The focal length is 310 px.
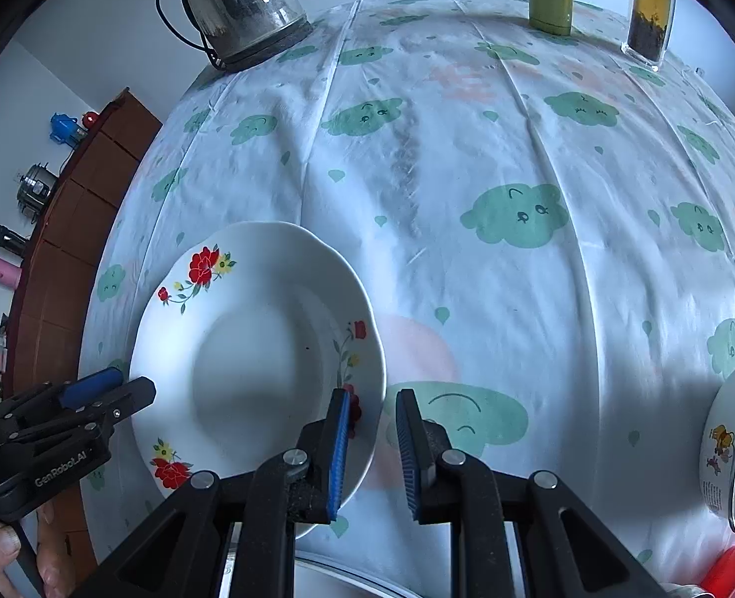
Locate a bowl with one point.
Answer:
(729, 449)

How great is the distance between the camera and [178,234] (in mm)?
236

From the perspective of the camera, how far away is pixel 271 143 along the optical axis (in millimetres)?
238

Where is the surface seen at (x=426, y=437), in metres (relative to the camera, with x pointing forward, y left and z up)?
(0.083, -0.018, -0.041)

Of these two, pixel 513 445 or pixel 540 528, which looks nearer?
pixel 540 528

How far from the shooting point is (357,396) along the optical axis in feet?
0.410

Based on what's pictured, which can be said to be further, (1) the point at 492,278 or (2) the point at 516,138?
(2) the point at 516,138

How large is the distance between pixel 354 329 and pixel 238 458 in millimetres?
107

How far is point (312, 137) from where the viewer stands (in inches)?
8.76

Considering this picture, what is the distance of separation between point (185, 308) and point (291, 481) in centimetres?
16.0

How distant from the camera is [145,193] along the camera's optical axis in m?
0.294

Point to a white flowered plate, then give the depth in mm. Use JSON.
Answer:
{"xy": [248, 354], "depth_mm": 173}

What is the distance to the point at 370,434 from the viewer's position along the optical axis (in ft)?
0.377

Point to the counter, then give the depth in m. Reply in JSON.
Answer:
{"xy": [515, 275], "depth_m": 0.146}

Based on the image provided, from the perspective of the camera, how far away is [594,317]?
0.416ft

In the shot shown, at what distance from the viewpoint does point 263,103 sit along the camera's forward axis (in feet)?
0.902

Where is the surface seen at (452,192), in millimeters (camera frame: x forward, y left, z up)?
(172, -51, 65)

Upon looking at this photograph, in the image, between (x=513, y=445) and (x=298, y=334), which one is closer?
(x=513, y=445)

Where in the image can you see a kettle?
(248, 16)

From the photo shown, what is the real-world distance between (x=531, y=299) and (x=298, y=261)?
0.123 meters

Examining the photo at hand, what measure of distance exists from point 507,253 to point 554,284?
31 millimetres
